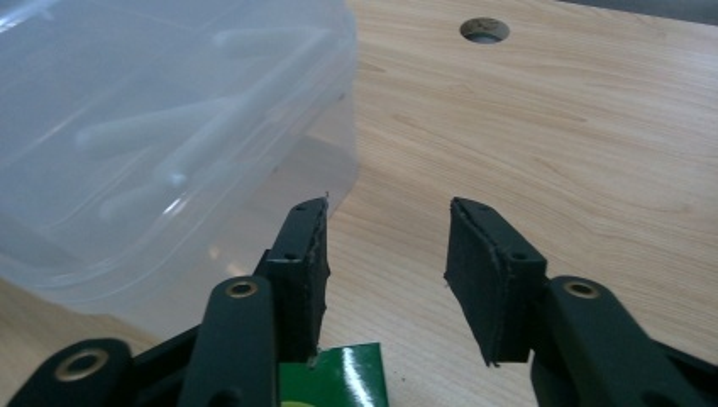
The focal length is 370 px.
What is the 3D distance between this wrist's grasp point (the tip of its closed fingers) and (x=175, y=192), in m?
0.076

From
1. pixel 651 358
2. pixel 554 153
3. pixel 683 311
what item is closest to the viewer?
pixel 651 358

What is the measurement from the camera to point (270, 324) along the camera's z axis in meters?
0.060

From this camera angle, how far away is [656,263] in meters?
0.217

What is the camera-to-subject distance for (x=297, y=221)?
0.297 ft

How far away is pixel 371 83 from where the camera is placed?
33.9 centimetres

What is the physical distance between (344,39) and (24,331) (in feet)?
0.844

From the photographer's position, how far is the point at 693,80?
30.7 cm

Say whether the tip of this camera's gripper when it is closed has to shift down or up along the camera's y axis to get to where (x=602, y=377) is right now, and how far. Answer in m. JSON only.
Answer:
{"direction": "down", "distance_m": 0.017}

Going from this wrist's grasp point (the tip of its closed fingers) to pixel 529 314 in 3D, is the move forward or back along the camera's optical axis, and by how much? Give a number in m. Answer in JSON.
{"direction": "back", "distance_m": 0.040}

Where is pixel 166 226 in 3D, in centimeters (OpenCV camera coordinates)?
(-6.7, 0.8, 12.8)

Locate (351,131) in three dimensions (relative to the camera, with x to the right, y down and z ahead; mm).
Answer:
(-5, -49, 253)

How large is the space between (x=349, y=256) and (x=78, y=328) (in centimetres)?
17.0

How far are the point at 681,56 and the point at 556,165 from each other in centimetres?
18.8

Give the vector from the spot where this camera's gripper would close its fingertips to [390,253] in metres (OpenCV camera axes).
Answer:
(0.012, 0.026, 0.124)

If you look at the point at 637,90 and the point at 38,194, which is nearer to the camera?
the point at 38,194

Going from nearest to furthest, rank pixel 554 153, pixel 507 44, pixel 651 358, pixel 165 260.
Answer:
pixel 651 358
pixel 165 260
pixel 554 153
pixel 507 44

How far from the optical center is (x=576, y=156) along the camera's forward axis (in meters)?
0.269

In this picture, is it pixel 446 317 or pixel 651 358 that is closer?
pixel 651 358

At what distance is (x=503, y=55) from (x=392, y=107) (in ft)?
0.419

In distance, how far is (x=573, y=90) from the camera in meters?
0.311

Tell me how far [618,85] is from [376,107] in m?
0.206

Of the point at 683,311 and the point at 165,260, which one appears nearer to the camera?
the point at 165,260

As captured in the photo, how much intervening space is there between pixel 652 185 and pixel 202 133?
0.283 meters

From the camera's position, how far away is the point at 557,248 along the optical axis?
22.8 centimetres

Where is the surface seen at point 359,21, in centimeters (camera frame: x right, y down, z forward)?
(0.2, -20.1, 40.5)

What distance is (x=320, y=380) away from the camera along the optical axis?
4.90 inches
